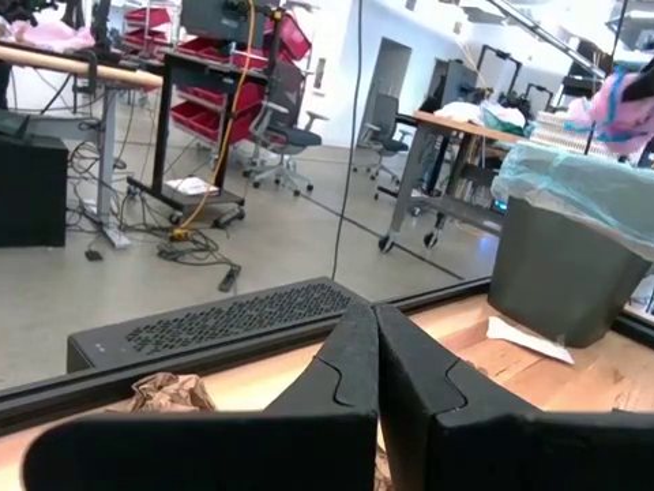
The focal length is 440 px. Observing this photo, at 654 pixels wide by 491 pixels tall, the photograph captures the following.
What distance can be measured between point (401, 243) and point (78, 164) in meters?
2.294

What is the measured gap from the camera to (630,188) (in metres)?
0.464

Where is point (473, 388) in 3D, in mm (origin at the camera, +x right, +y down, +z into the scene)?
(21, 21, 63)

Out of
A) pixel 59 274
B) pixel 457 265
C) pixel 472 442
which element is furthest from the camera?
pixel 457 265

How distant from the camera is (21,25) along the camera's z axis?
77.80 inches

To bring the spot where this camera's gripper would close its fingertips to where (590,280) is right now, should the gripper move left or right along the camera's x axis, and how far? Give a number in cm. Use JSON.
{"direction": "right", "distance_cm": 31.6}

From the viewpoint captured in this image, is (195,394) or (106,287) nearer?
(195,394)

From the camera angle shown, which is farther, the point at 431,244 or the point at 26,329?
the point at 431,244

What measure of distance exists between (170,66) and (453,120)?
1.748 m

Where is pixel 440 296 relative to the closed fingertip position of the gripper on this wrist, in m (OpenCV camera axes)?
(0.151, 0.053, 0.522)

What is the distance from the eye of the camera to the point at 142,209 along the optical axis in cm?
283.1

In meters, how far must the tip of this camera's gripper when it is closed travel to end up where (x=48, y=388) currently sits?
0.288

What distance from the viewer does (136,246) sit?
2.361m

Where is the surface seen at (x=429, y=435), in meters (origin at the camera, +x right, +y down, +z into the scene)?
(0.015, 0.027, 0.062)

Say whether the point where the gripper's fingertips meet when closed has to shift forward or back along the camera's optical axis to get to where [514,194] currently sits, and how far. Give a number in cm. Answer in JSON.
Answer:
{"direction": "forward", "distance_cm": 45.3}

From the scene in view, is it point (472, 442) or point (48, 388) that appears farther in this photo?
point (48, 388)

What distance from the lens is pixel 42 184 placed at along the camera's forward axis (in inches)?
77.64

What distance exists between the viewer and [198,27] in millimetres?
2538

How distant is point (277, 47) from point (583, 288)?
280.5 centimetres

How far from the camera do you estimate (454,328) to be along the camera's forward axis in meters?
0.564

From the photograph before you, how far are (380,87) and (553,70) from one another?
1795 millimetres

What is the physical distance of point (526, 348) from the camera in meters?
0.551

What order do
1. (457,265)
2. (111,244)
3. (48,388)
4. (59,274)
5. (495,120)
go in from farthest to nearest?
(457,265) > (495,120) > (111,244) > (59,274) > (48,388)

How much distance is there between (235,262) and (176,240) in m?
0.374

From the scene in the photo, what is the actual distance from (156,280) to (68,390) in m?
1.897

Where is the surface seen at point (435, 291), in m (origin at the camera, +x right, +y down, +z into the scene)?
(0.157, 0.066, 0.637)

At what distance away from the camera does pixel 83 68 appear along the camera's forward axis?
1.851 meters
